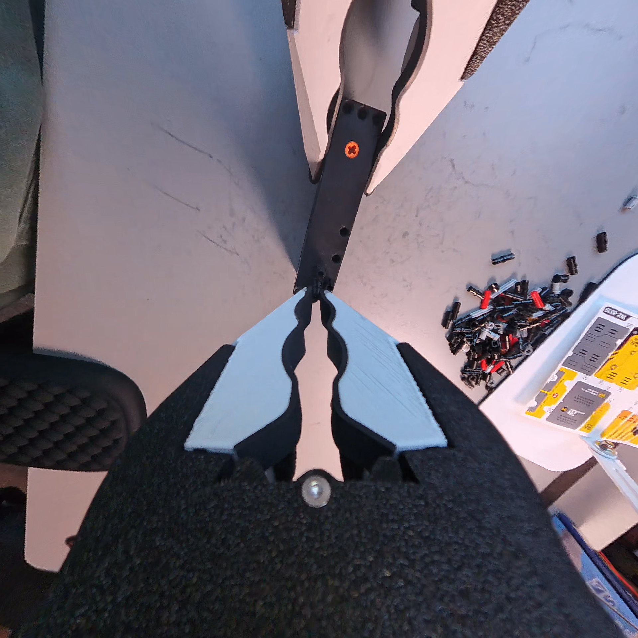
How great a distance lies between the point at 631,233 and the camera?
0.710 feet

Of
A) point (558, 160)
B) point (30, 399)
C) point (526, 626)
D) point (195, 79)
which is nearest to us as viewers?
point (526, 626)

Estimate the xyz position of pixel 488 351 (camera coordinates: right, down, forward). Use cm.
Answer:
(15.2, 2.9, 24.1)

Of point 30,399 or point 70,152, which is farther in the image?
point 30,399

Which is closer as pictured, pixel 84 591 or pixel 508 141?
pixel 84 591

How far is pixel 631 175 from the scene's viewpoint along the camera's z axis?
20.0 cm

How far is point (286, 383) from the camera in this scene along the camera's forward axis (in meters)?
0.080

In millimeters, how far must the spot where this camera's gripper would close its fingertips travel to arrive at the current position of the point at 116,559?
126

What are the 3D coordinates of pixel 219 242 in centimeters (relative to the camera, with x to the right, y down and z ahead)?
(-7.8, -6.0, 20.9)

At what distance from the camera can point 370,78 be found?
6.79 inches

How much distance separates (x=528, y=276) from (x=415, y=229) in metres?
0.110

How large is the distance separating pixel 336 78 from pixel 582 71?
0.605ft

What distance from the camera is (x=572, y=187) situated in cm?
20.2

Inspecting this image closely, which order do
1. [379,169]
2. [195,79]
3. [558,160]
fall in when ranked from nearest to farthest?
1. [379,169]
2. [195,79]
3. [558,160]

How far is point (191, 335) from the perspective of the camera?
0.239 meters

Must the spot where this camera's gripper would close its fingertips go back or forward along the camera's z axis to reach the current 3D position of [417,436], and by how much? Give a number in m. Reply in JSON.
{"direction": "back", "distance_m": 0.087}

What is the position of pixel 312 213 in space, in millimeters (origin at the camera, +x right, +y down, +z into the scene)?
(-4, -60, 153)

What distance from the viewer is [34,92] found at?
16.4 cm

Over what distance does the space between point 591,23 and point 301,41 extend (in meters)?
0.199

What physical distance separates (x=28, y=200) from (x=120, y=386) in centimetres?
15.7

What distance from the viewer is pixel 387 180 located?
0.196 metres

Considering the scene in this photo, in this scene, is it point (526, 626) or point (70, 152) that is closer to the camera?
point (526, 626)

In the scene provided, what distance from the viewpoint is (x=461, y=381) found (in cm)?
26.9

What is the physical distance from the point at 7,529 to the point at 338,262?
3.593 feet

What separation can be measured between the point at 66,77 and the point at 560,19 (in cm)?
30.7

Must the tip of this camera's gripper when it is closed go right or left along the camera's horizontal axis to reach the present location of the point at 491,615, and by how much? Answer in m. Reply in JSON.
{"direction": "right", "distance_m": 0.025}

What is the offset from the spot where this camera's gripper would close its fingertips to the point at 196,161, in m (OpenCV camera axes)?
(-0.086, -0.095, 0.034)
